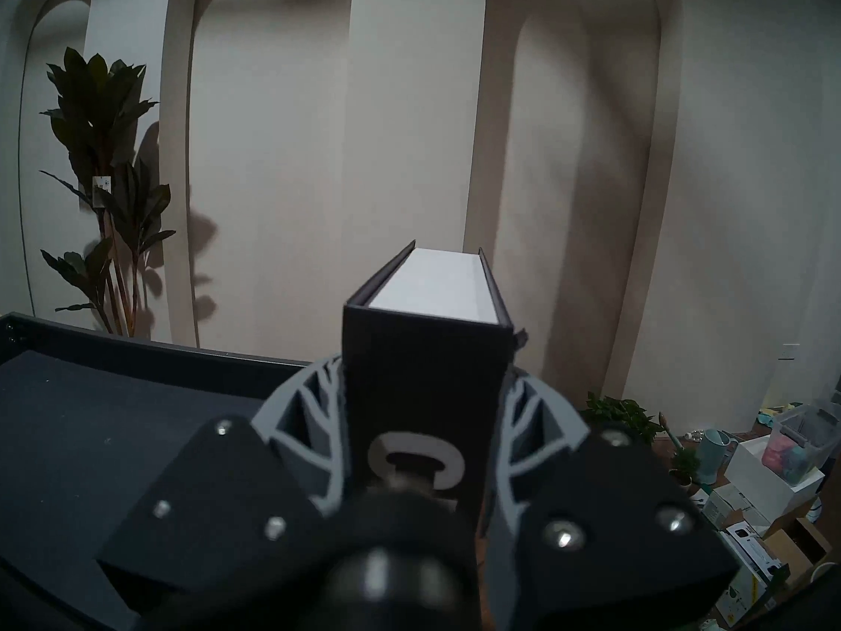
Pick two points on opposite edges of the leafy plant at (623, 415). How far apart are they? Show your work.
Real size ≈ 31.9 cm
Endpoints: (587, 402), (662, 430)
Size in the image = sqrt((662 - 587)^2 + (430 - 402)^2) = 80 px
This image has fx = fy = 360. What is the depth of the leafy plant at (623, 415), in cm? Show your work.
Depth = focal length * real size / size in the image = 360 * 31.9 / 80 = 143.6 cm
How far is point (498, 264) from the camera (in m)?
1.627
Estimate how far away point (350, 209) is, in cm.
141.7
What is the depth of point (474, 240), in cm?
160.7
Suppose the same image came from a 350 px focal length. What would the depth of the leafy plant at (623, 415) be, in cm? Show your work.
Depth = focal length * real size / size in the image = 350 * 31.9 / 80 = 139.6 cm
